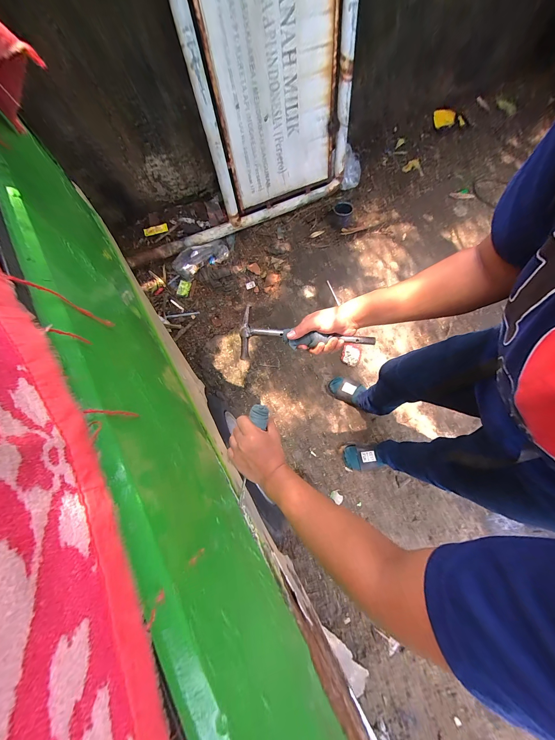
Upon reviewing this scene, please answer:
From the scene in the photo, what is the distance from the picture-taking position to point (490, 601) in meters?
0.17

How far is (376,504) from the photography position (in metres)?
1.09

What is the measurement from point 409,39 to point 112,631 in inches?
81.76

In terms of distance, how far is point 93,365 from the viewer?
30.7 cm

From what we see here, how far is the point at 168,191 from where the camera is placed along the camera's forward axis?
1303 mm

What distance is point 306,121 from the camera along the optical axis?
1.14 metres

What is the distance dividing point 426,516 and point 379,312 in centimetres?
104.1

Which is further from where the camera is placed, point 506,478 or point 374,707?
point 374,707

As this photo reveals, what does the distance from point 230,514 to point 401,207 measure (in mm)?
1684

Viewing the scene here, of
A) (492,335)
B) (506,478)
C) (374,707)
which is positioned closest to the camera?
(506,478)

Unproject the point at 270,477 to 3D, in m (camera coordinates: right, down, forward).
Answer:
(-0.012, 0.172, 0.417)

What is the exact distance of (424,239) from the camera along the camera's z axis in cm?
137.5

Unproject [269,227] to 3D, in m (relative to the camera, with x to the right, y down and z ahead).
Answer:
(-0.045, -0.766, 1.397)

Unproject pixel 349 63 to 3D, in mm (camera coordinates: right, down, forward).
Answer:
(283, -1200, 1019)

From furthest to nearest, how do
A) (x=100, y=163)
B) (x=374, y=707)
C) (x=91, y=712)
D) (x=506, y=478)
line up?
(x=100, y=163), (x=374, y=707), (x=506, y=478), (x=91, y=712)

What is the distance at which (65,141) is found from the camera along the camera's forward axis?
1.00 metres

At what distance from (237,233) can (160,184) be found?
0.41 m

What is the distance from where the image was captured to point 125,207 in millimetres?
1295

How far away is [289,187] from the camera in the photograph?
1343 mm

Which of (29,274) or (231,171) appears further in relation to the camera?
(231,171)

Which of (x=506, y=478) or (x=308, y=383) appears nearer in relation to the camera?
(x=506, y=478)

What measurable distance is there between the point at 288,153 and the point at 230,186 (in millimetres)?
320

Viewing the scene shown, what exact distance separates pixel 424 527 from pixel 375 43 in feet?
6.71
